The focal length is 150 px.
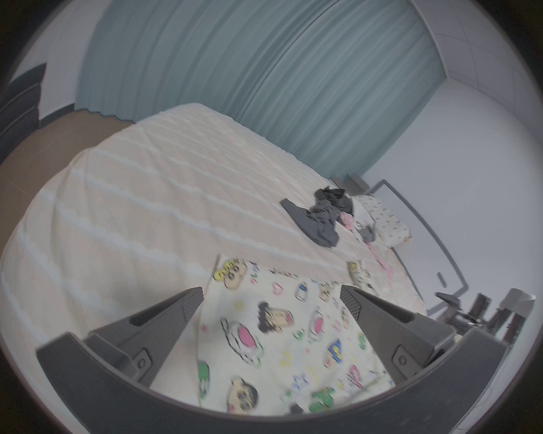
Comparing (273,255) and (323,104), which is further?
(323,104)

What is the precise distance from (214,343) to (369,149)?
2138 millimetres

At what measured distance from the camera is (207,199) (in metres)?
0.27

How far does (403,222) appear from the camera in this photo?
46.97 inches

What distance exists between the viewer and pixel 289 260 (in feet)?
0.96

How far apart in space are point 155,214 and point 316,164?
5.449 feet

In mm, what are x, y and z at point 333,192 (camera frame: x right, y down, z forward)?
(296, -117, 659)

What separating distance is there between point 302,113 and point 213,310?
4.839 feet

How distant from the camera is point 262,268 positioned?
22.9cm

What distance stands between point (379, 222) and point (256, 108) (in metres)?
1.49

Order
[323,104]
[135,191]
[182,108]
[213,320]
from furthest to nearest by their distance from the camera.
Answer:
[323,104] → [182,108] → [135,191] → [213,320]

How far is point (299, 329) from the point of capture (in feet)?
0.62

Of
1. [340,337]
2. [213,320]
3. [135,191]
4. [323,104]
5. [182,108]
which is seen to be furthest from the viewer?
[323,104]

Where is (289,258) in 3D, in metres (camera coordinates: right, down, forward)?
(0.039, 0.087, 0.297)

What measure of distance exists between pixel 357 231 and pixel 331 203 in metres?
0.24

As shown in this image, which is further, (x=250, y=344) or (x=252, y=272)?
(x=252, y=272)

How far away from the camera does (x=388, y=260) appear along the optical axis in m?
0.81

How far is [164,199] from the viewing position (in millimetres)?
210

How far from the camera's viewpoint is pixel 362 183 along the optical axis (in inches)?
66.12

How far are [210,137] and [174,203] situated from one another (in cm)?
37.1

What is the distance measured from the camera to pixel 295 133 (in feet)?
4.15

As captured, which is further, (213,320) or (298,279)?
(298,279)

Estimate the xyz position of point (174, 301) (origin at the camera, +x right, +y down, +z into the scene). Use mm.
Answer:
(-51, 45, 63)
